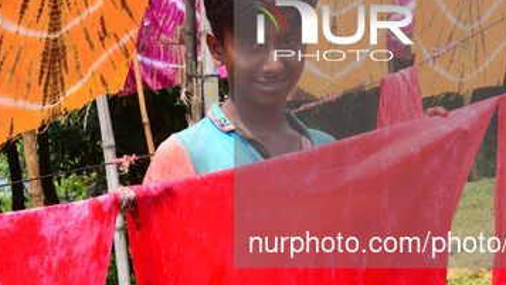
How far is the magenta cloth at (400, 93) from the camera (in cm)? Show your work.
Edge pixels: (402, 69), (402, 122)
Actual size ≈ 12.6 cm
Size in pixels = 122 − 69 = 53 px
Focal length ≈ 870 px
Depth = focal length × actual size / size in pixels = 870 × 12.6 / 53 = 206.8 cm
